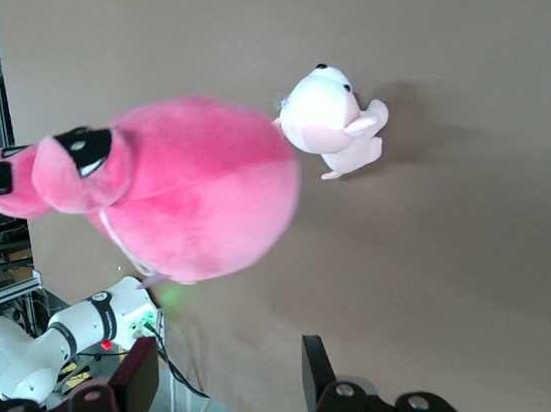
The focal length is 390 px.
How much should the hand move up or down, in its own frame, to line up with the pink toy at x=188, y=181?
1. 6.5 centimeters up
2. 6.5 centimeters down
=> 1
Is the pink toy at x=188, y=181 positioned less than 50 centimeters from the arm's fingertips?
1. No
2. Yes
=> 2
